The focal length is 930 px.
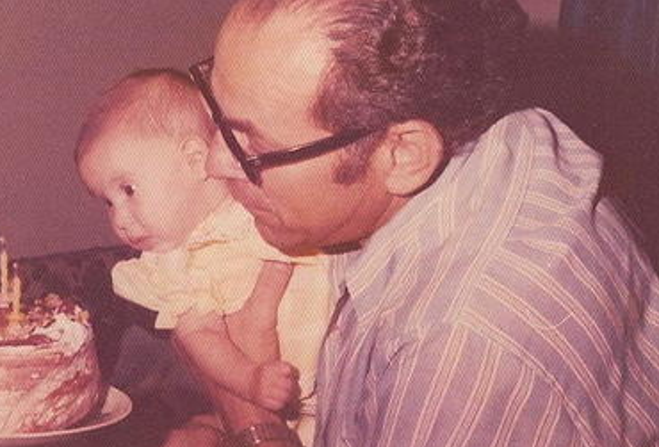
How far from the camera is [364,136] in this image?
71 centimetres

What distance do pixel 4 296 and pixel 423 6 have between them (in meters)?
0.58

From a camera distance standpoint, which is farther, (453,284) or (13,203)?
(13,203)

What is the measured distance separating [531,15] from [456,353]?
4.25 feet

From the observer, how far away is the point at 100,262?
1.09 m

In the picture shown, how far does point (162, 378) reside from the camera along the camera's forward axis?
1.20m

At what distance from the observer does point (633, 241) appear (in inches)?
28.9

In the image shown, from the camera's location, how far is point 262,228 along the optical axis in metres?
0.83

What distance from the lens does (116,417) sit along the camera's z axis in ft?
3.26

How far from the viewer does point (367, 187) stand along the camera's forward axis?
75cm

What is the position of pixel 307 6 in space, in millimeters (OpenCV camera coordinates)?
(-16, -156, 664)

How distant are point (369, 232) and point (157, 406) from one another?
1.60ft

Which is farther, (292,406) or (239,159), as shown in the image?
(292,406)

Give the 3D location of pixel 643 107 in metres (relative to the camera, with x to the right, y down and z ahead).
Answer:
(0.63, -0.23, 1.89)

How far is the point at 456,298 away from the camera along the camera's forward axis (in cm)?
61

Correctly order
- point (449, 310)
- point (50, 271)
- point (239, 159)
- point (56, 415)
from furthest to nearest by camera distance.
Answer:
point (50, 271)
point (56, 415)
point (239, 159)
point (449, 310)

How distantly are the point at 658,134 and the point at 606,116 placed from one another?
0.12 metres

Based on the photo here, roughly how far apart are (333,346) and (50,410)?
0.30m

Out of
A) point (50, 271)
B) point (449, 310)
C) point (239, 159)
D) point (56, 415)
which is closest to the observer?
point (449, 310)

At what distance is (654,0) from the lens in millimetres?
1822

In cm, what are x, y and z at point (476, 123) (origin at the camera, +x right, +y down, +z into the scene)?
(12, -8, 74)

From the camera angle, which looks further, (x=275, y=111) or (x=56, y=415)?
(x=56, y=415)

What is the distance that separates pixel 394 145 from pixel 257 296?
29 cm
